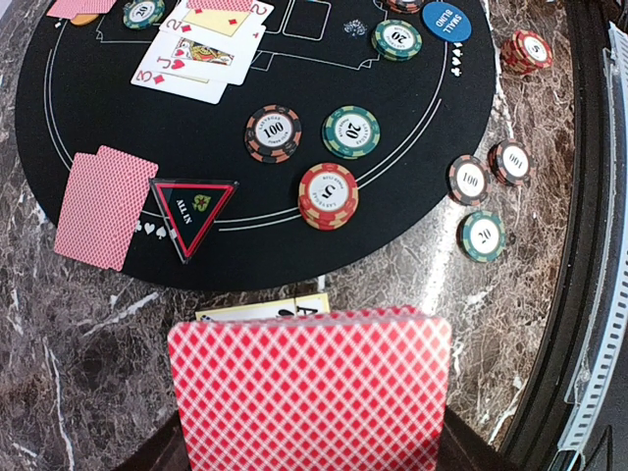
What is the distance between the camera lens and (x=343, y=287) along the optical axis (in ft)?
0.779

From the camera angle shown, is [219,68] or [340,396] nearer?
[340,396]

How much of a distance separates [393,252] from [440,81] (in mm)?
148

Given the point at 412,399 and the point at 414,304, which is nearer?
the point at 412,399

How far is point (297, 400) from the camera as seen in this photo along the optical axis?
67 millimetres

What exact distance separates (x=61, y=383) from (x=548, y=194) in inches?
18.42

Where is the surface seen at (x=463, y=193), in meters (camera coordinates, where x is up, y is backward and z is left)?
(0.033, -0.237, -0.121)

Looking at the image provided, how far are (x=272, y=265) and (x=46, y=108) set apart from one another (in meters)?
0.268

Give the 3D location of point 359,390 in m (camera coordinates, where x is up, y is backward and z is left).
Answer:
(-0.033, -0.067, -0.012)

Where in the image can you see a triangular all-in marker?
(192, 204)

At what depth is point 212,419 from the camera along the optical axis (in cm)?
6.8

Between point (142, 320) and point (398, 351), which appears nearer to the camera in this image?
point (398, 351)

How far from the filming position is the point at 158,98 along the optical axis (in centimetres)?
24.2

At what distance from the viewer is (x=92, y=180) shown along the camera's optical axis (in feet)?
0.780

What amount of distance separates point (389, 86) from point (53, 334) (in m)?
0.356

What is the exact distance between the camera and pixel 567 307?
0.237m

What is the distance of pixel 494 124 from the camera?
9.64 inches

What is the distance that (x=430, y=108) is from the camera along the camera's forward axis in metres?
0.243
